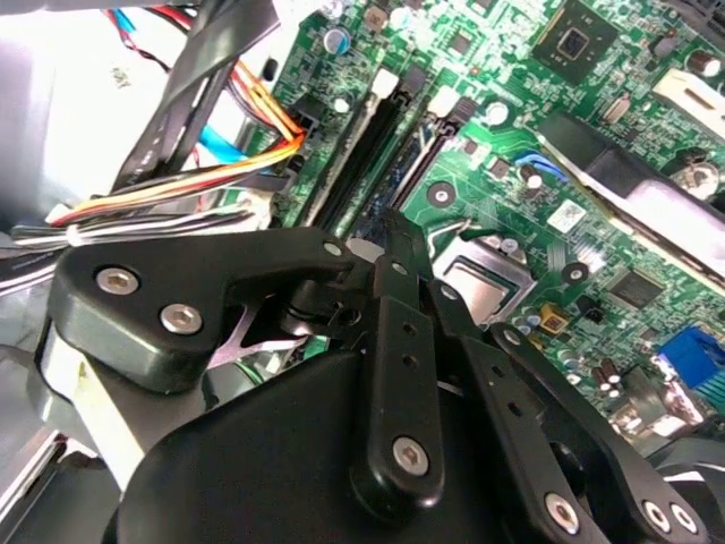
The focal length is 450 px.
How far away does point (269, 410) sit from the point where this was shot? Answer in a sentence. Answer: That's 7.0 cm.
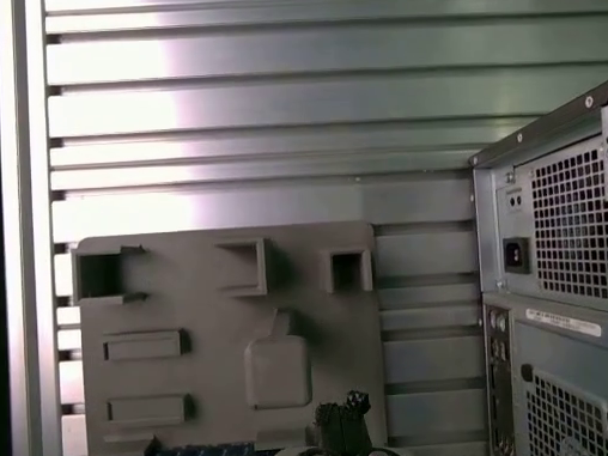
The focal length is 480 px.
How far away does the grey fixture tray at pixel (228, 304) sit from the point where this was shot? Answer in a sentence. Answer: That's 34.4 cm.
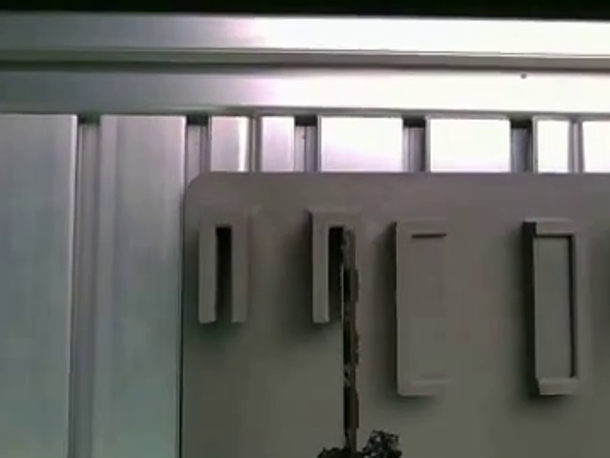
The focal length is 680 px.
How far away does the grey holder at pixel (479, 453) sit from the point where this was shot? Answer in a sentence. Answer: That's 24.0 cm.
